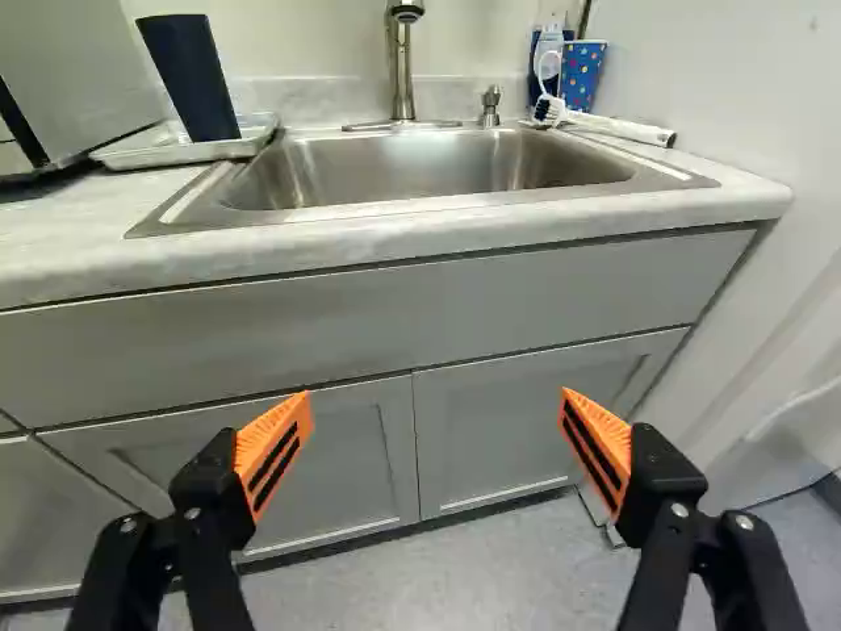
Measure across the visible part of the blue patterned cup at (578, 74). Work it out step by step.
True size: about 7.7 cm
Endpoints: (562, 73), (600, 77)
Apparent size = sqrt((600 - 562)^2 + (77 - 73)^2) = 38 px
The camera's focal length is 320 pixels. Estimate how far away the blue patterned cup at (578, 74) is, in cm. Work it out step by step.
Distance = focal length * true size / apparent size = 320 * 7.7 / 38 = 64.8 cm
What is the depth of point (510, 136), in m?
0.676
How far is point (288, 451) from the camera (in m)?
0.156
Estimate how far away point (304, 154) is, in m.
0.630
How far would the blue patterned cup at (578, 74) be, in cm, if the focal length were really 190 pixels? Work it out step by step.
Distance = focal length * true size / apparent size = 190 * 7.7 / 38 = 38.5 cm
